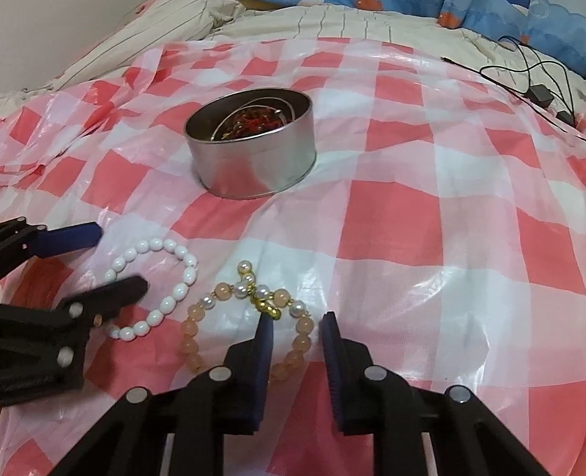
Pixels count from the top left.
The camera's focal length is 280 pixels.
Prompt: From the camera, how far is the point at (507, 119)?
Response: About 20.6 centimeters.

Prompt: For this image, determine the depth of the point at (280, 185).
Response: About 19.1 centimeters.

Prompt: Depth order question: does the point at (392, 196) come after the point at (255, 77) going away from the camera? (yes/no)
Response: No.

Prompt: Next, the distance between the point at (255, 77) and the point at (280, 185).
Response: About 27.5 centimeters.

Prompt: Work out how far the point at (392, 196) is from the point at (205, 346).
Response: About 12.8 centimeters.

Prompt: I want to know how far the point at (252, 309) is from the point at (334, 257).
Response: About 4.7 centimeters.

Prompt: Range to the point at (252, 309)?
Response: About 12.5 centimeters.

